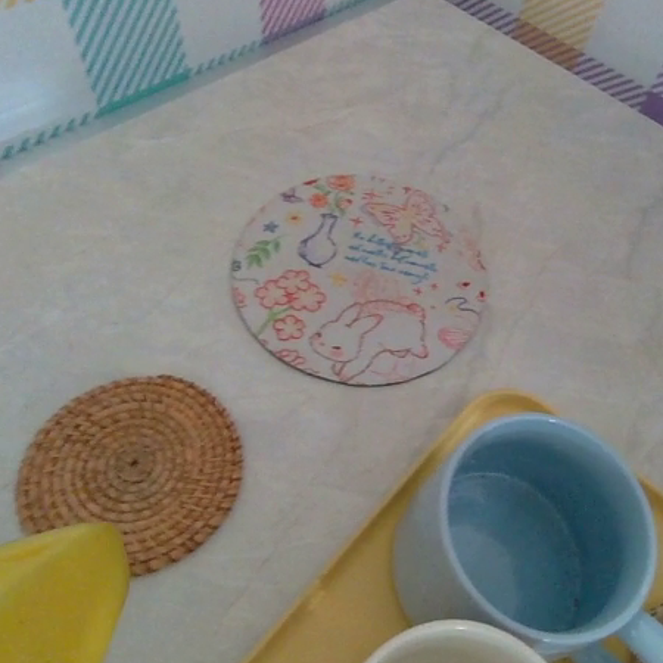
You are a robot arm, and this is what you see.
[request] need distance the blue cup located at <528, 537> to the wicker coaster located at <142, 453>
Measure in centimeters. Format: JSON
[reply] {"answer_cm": 20.6}
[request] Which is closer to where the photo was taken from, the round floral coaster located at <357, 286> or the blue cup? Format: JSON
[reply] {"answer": "blue cup"}
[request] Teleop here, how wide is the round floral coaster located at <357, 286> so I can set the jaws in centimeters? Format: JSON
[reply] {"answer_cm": 17.1}
